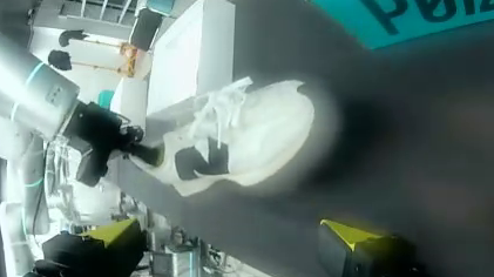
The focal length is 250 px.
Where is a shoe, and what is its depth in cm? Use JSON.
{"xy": [244, 136], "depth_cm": 27.3}
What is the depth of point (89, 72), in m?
4.093
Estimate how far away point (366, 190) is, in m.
0.309
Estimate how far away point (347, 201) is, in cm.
33.3
